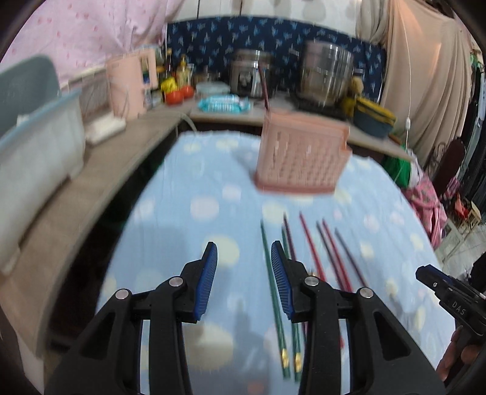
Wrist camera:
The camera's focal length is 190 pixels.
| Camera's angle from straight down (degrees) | 46 |
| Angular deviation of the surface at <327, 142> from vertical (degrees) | 1 |
